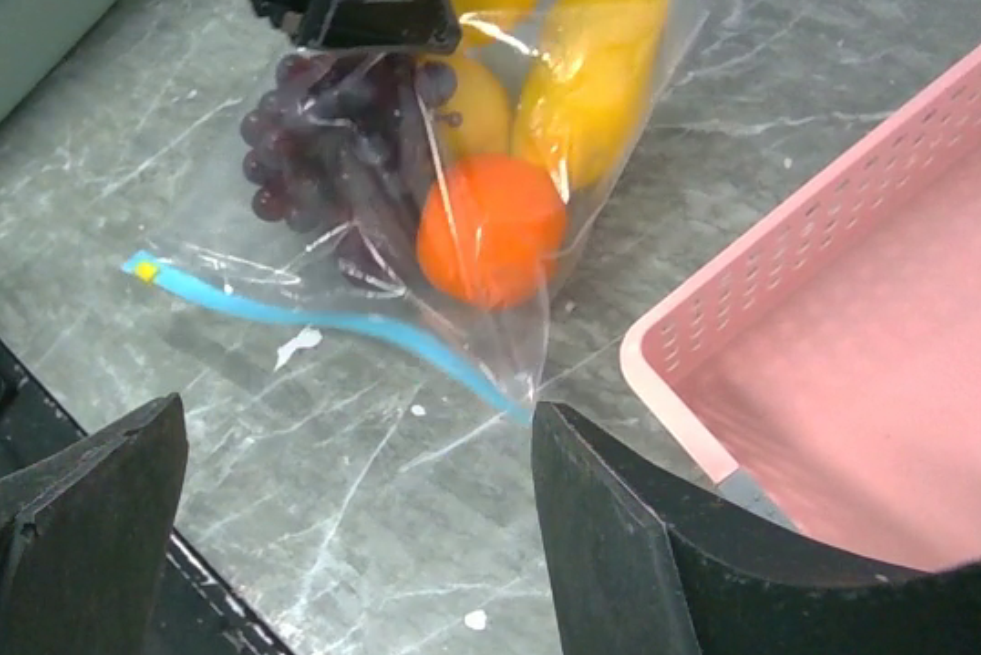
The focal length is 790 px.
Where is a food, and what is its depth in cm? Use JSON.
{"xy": [496, 219], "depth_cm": 36.1}
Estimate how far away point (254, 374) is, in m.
0.456
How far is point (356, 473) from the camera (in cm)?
41.5
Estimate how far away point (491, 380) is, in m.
0.405
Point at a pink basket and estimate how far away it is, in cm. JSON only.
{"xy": [894, 358], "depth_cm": 35.0}
